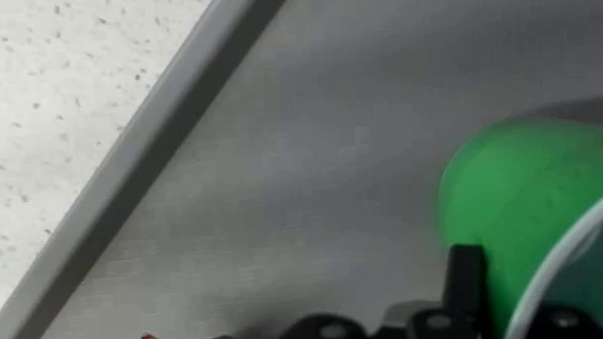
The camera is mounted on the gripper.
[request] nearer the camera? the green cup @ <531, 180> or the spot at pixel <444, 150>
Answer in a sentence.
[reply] Of the green cup @ <531, 180> and the spot at pixel <444, 150>, the shallower in depth is the green cup @ <531, 180>.
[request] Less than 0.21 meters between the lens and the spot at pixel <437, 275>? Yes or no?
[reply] yes
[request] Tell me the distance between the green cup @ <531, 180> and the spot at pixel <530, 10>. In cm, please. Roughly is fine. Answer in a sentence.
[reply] The Euclidean distance from the green cup @ <531, 180> to the spot at pixel <530, 10> measures 13 centimeters.
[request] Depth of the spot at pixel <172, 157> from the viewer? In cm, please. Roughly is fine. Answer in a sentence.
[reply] From the viewpoint of this photo, the spot at pixel <172, 157> is 30 centimeters away.
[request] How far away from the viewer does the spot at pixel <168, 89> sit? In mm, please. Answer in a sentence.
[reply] The camera is separated from the spot at pixel <168, 89> by 285 millimeters.
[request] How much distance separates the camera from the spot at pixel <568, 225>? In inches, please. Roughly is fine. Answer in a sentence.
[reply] The spot at pixel <568, 225> sits 5 inches from the camera.
